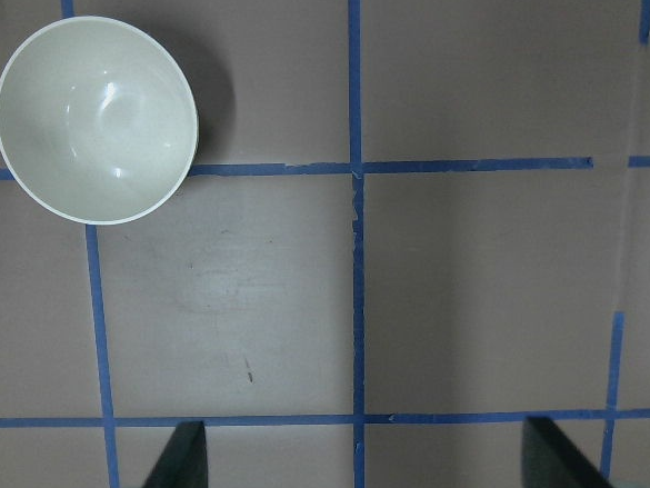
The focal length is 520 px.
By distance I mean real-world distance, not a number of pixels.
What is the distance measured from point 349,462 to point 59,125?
15.95 inches

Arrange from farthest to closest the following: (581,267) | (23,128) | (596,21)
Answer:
1. (581,267)
2. (596,21)
3. (23,128)

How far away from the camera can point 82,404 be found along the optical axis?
0.493 meters

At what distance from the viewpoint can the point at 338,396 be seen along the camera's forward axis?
49.1 centimetres

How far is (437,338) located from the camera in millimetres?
482

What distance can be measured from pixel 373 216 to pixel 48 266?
0.986 feet

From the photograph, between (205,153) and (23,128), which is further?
(205,153)

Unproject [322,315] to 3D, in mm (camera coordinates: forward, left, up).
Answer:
(477, 2, -66)

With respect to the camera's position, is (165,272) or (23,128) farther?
(165,272)

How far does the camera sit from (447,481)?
0.508 meters

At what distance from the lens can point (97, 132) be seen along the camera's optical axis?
442mm

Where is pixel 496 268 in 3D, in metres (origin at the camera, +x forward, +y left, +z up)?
(0.470, -0.155, -0.022)

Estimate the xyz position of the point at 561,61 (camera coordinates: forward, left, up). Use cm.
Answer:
(43.8, -20.0, 15.5)

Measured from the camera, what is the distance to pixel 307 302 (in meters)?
0.475

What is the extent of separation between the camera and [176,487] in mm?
117

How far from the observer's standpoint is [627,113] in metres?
0.446

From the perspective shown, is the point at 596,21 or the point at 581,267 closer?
the point at 596,21

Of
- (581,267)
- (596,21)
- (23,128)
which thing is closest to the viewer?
(23,128)

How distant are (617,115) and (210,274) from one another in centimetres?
38.4

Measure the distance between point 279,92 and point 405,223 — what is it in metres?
0.159

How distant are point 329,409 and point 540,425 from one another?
14.88 inches

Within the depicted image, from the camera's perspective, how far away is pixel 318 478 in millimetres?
507

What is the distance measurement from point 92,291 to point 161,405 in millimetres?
126
